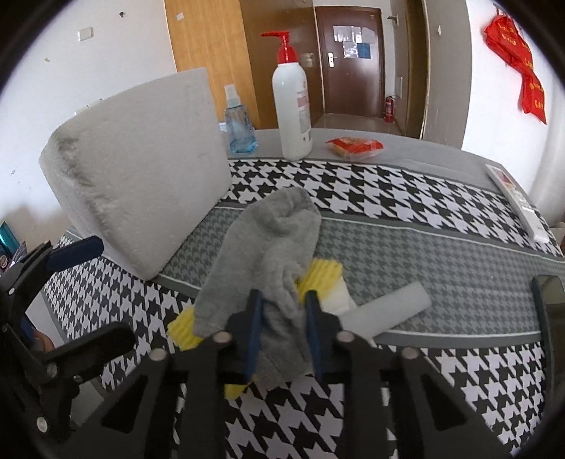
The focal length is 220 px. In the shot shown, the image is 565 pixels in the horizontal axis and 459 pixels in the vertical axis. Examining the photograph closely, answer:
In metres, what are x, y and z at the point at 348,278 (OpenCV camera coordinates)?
(0.050, 0.029, 0.158)

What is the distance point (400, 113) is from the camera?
2.265m

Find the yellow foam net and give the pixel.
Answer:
(323, 270)

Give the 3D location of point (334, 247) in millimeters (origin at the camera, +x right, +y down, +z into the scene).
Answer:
(44, 6, 182)

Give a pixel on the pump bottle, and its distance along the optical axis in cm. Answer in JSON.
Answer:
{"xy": [291, 106], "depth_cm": 24.6}

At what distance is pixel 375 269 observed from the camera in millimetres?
160

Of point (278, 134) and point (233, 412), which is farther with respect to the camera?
point (278, 134)

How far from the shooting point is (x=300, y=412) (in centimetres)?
9.6

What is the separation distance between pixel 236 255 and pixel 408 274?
0.134 meters

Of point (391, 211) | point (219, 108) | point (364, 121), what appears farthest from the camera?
point (364, 121)

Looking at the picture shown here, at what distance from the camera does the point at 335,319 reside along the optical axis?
9.2cm

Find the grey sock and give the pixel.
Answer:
[272,247]

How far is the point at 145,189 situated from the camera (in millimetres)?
149

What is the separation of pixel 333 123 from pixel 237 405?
3313mm

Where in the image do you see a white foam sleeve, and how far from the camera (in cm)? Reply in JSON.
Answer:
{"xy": [388, 307], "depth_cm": 12.5}

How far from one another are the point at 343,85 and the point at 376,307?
3.780 meters

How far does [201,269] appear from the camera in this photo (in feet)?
0.597

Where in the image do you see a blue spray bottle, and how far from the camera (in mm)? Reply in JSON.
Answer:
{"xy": [240, 124], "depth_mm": 321}

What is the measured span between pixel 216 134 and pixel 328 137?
22.5 cm

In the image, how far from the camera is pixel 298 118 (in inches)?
10.26

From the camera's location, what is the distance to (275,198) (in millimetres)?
188

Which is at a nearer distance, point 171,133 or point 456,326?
point 456,326
